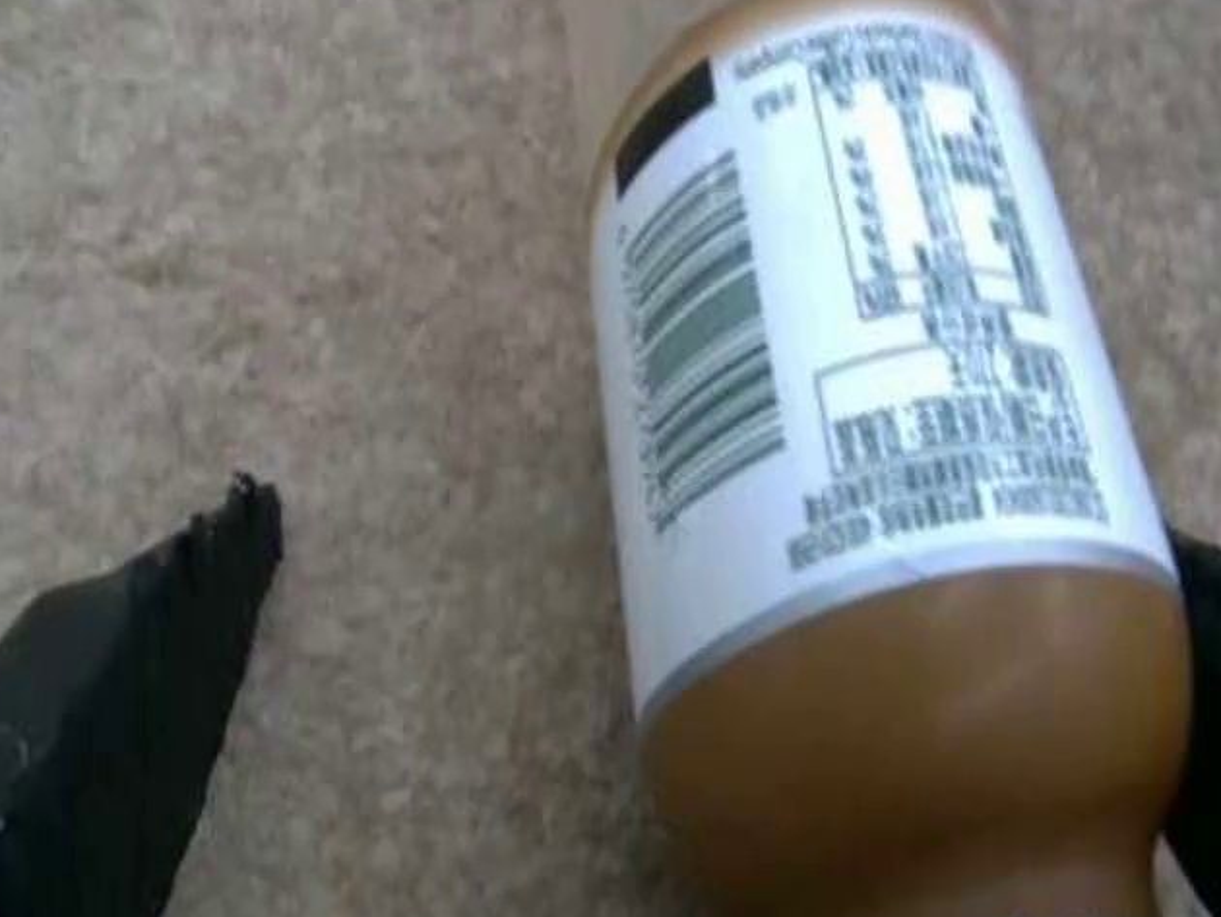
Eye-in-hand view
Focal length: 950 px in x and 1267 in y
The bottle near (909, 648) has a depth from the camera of 7 centimeters.
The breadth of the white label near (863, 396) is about 5 centimeters.
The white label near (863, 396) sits 8 centimeters from the camera.
